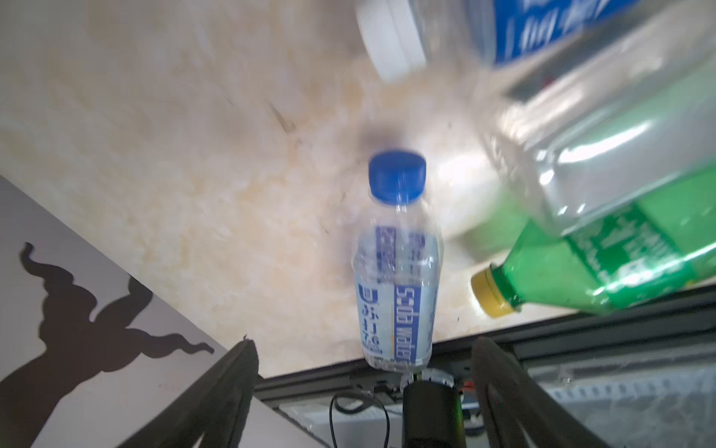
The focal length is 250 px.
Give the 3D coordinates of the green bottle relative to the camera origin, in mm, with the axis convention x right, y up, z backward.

(126, -16, -111)

